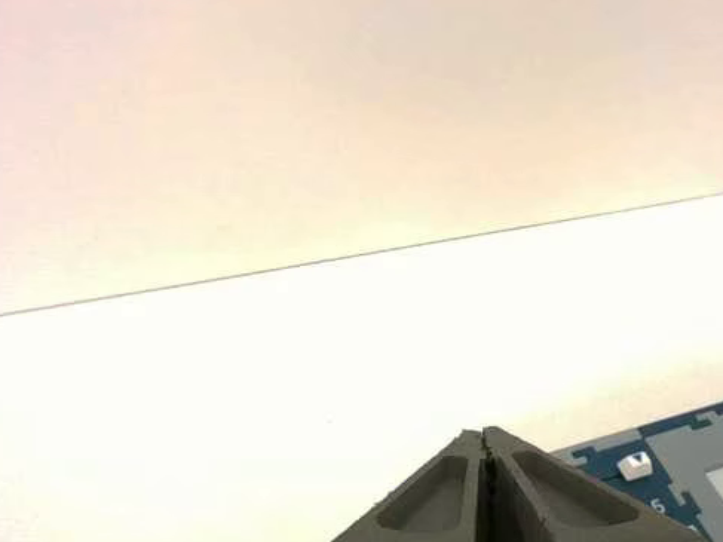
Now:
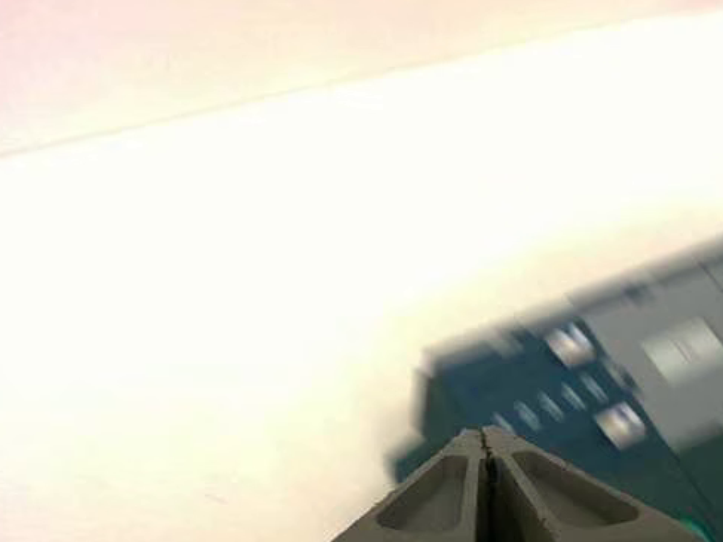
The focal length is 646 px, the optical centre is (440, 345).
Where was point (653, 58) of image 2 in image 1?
[712, 220]
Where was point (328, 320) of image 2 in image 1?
[409, 432]
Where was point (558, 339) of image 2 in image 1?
[622, 456]
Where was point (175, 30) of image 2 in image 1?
[302, 185]
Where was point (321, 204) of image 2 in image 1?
[408, 331]
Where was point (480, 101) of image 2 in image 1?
[553, 251]
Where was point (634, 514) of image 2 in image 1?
on the gripper
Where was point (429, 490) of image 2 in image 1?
on the gripper
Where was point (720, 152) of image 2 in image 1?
out of view
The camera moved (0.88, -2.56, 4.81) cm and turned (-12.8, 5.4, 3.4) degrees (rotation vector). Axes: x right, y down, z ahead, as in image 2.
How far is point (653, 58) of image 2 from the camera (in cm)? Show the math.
Match in image 1: (712, 220)
Lens distortion: small
With the camera's turn undone = (712, 220) rotated by (12.8, -5.4, -3.4) degrees = (647, 53)
Parallax in x = 647 − 653 = -6 px, too small to triangulate
Depth ≈ 68.9 cm
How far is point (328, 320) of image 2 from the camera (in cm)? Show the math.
Match in image 1: (409, 432)
Lens distortion: small
With the camera's turn undone = (409, 432) rotated by (12.8, -5.4, -3.4) degrees = (349, 291)
Parallax in y = 291 − 320 = -29 px
Pixels from centre = 291 − 345 = -54 px
Depth = (focal length × move down − pixels from centre × move ahead) / parallax = (646 × (-2.56) − (-54) × 4.81) / (-29) = (-1653.76 − (-259.74)) / (-29) = -1394.02 / (-29) = 48.1 cm
